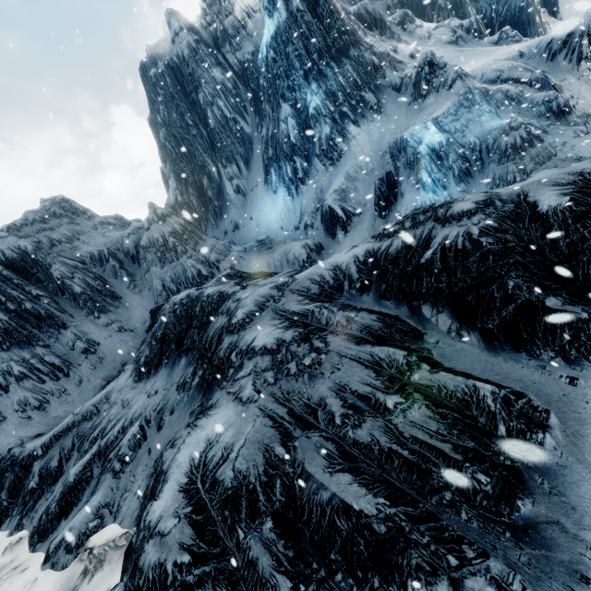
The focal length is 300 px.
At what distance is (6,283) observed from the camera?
1366 cm

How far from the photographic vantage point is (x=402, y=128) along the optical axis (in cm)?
1809

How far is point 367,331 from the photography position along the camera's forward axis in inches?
214

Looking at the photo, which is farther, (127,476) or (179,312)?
(179,312)

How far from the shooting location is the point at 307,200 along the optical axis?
2147 centimetres

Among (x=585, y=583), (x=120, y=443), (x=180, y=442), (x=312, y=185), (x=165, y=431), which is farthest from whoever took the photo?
(x=312, y=185)

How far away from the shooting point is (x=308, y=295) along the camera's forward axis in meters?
7.10

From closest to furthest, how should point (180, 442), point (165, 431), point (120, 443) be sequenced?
point (180, 442) → point (165, 431) → point (120, 443)

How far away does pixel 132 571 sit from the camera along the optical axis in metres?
3.69

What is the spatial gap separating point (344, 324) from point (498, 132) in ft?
37.8

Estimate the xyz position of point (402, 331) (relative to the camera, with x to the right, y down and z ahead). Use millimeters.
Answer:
(1891, 630, 5238)

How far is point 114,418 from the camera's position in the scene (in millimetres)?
8711

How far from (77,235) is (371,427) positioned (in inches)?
868

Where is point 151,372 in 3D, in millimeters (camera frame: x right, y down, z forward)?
(-4571, 2454, 9406)

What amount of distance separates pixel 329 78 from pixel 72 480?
979 inches

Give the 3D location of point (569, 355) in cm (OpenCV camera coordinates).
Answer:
(372, 82, 402)

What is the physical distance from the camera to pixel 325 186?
20234 millimetres

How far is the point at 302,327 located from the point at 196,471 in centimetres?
294

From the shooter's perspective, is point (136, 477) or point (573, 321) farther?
point (136, 477)

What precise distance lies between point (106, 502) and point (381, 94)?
24.8 m

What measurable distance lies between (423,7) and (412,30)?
13.6 ft

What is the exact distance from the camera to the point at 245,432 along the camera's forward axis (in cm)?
443

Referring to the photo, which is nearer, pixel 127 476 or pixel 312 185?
pixel 127 476
